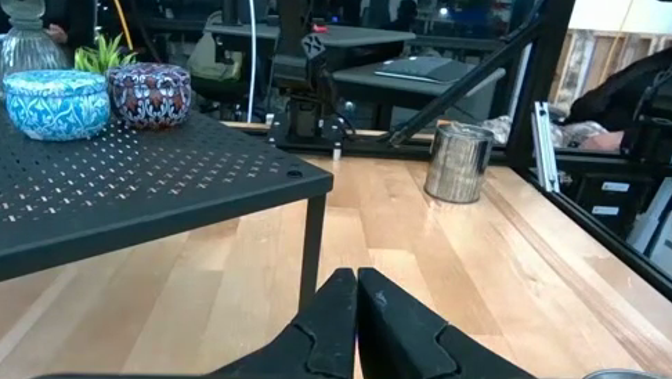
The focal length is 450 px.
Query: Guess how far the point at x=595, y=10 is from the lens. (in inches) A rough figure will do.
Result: 108 in
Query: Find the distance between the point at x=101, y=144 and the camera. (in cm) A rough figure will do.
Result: 29 cm
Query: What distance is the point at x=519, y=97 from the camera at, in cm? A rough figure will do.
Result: 75 cm
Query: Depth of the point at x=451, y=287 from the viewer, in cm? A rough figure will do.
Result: 42 cm
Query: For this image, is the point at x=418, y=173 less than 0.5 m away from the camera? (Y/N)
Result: N
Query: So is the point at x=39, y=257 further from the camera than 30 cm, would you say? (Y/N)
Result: N
